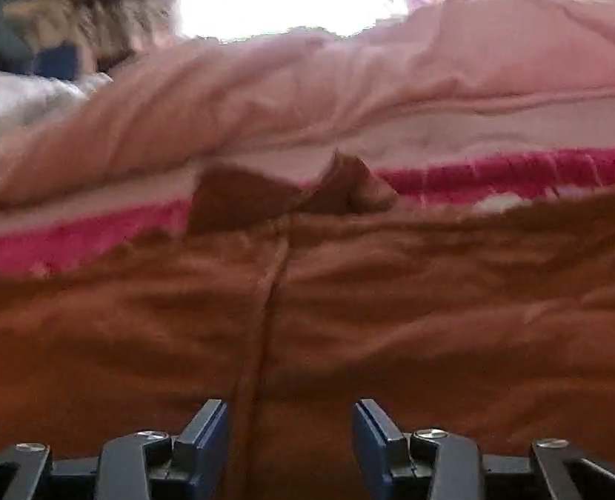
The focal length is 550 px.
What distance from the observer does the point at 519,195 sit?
1.430 ft

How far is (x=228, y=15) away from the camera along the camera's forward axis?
2.94 m

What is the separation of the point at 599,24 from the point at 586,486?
34.46 inches

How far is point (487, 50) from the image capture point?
30.78 inches

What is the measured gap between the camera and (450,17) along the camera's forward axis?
0.84 metres

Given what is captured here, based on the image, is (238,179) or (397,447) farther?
(238,179)

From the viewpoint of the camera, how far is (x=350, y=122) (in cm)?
75.5

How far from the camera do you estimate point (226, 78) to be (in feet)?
2.54

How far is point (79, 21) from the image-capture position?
217.5 centimetres

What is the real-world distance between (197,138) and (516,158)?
46.4 centimetres

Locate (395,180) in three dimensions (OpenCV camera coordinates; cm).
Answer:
(7.7, -6.1, 48.0)

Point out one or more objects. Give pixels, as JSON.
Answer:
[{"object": "garment", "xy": [509, 319]}]

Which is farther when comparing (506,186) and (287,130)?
(287,130)

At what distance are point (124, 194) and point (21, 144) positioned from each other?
0.711ft

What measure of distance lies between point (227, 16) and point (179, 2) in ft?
2.36

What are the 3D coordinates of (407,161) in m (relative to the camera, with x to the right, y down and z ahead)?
(0.114, -0.101, 0.621)

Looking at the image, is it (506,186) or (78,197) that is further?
(78,197)

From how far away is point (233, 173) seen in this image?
386 mm
